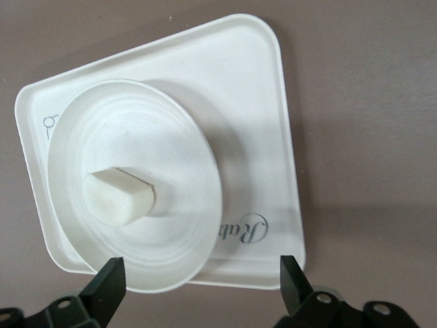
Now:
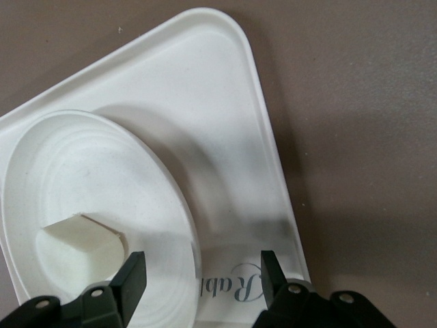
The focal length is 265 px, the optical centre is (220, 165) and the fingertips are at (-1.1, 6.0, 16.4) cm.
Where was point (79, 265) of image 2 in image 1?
[123, 203]
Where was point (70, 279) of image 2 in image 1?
[114, 214]
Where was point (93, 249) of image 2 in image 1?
[134, 192]
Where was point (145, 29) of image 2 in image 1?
[194, 22]
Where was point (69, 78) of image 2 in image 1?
[124, 52]
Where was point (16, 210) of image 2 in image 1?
[57, 159]
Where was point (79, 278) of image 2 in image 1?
[122, 214]
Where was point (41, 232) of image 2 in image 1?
[89, 176]
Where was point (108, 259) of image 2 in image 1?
[143, 202]
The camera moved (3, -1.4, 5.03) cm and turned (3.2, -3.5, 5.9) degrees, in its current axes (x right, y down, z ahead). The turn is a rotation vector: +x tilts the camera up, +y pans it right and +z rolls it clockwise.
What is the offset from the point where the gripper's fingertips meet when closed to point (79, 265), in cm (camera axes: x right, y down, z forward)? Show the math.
Match in image 1: (123, 203)
Lens distortion: small
Corrected for the turn = (123, 203) rotated by (-3.2, 3.5, -5.9) degrees = (145, 226)
Disparity in x = 145 - 79 = 66 px
Pixels from centre = 145 - 220 = -75 px
Depth = (focal length × move right - pixels from centre × move ahead) / disparity = (265 × 3 - (-75) × 5.03) / 66 = (795 - (-377.25)) / 66 = 1172.25 / 66 = 17.8 cm
Right of the camera = (x - centre x) × depth / focal length = (79 - 220) × 17.8 / 265 = -9.5 cm
Down from the camera = (y - centre y) × depth / focal length = (265 - 165) × 17.8 / 265 = 6.7 cm
From the fingertips = (right, down, depth) - fingertips = (-9.5, 6.7, 17.8) - (-1.1, 6.0, 16.4) = (-8.4, 0.7, 1.4) cm
Between the fingers? no
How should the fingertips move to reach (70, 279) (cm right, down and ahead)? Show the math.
Match in image 1: (114, 214)
Lens distortion: small
Corrected for the turn = (114, 214) rotated by (-3.2, 3.5, -5.9) degrees = (137, 238)
Disparity in x = 137 - 70 = 67 px
Pixels from centre = 137 - 220 = -83 px
Depth = (focal length × move right - pixels from centre × move ahead) / disparity = (265 × 3 - (-83) × 5.03) / 67 = (795 - (-417.49)) / 67 = 1212.49 / 67 = 18.1 cm
Right of the camera = (x - centre x) × depth / focal length = (70 - 220) × 18.1 / 265 = -10.2 cm
Down from the camera = (y - centre y) × depth / focal length = (279 - 165) × 18.1 / 265 = 7.8 cm
From the fingertips = (right, down, depth) - fingertips = (-10.2, 7.8, 18.1) - (-1.1, 6.0, 16.4) = (-9.1, 1.8, 1.7) cm
Between the fingers? no
